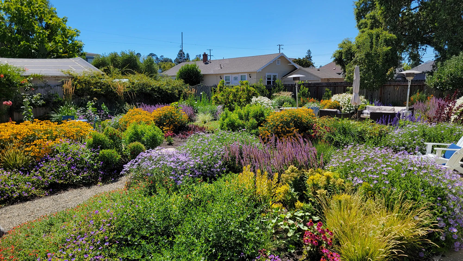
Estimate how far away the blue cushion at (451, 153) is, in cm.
478.1
